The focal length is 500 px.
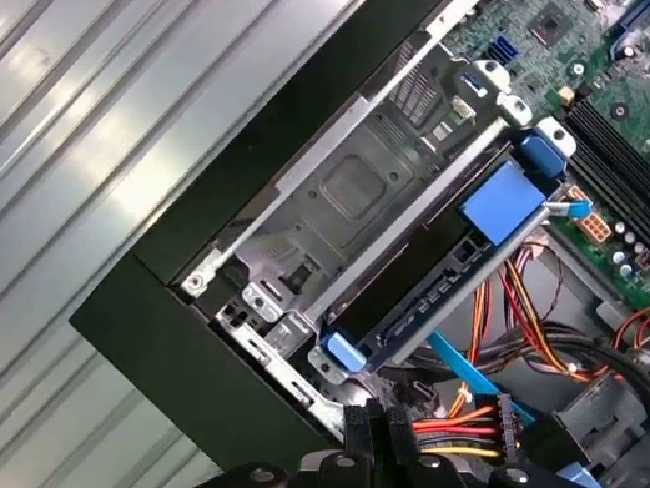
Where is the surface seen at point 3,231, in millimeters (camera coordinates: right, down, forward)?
(-233, -9, 365)

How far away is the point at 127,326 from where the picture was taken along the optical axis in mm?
180

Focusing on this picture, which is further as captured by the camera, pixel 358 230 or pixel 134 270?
pixel 358 230

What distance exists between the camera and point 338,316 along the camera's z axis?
19.5 centimetres

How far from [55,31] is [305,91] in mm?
273

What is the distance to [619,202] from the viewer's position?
0.309 meters

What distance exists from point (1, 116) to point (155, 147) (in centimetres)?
11.3

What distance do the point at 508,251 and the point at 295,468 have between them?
11.6 cm

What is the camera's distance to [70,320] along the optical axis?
0.596 feet

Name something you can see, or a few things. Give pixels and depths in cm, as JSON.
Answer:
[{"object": "disk", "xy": [437, 278], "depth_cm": 19.1}, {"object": "cage", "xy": [347, 189], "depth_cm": 34.2}]

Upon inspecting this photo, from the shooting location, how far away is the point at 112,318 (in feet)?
0.592

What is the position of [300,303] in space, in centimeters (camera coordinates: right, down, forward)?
(-1.0, 2.5, 21.0)

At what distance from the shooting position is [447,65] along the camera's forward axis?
0.623ft

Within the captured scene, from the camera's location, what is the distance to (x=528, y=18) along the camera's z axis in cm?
31.0

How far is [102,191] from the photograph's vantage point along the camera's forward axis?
358mm

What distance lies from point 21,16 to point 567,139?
368mm

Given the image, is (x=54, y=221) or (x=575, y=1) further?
(x=54, y=221)

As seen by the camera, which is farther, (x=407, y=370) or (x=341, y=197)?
(x=341, y=197)
